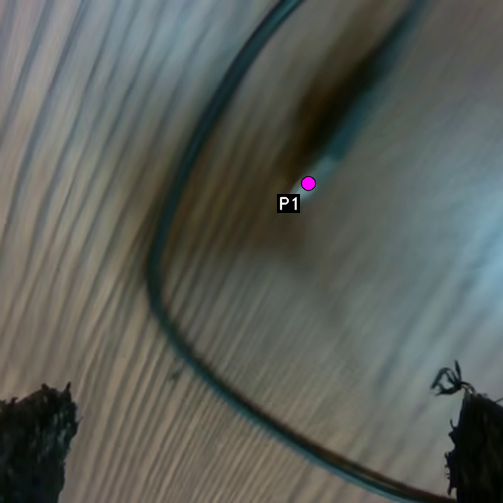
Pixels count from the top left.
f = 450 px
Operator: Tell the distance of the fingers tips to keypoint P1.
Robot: approximately 7.0 cm
